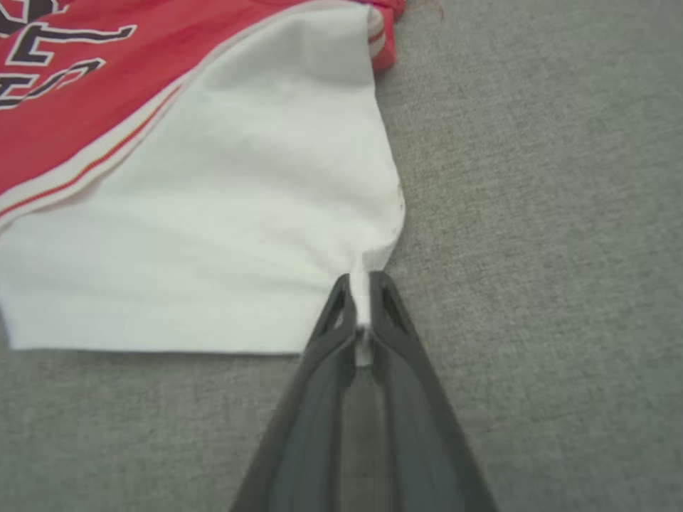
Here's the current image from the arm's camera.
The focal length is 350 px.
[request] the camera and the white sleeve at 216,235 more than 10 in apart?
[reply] Nope
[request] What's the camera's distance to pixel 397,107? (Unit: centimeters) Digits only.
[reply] 12.5
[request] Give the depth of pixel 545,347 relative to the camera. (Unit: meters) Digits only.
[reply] 0.083
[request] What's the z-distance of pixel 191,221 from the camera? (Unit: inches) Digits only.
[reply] 4.5
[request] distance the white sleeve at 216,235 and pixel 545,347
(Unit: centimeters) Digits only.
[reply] 9.7
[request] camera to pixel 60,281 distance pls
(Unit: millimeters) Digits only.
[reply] 109
